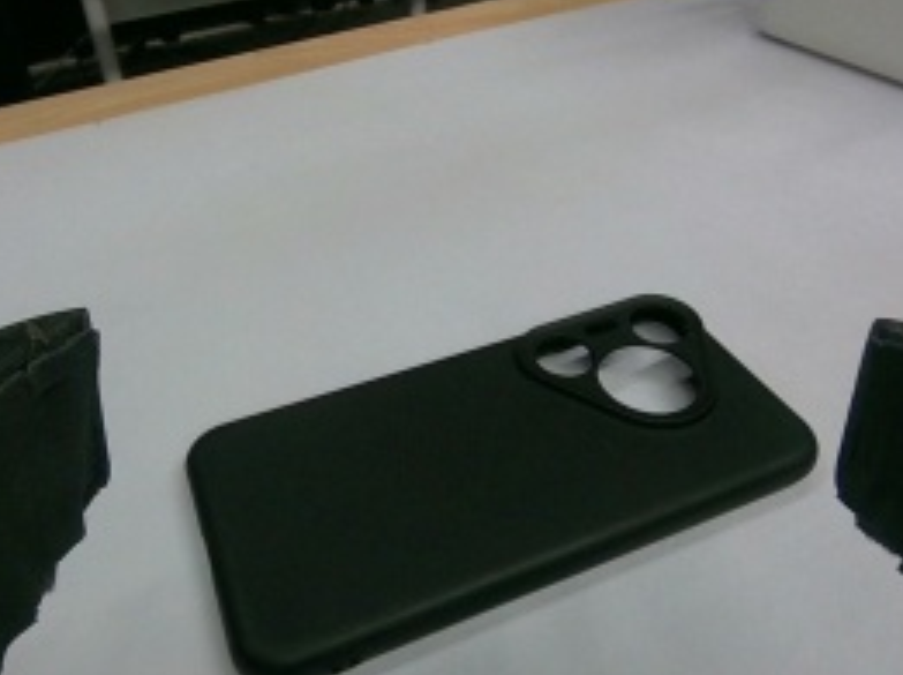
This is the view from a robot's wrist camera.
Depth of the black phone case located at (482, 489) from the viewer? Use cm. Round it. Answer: ~19 cm
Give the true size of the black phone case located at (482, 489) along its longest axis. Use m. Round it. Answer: ~0.16 m
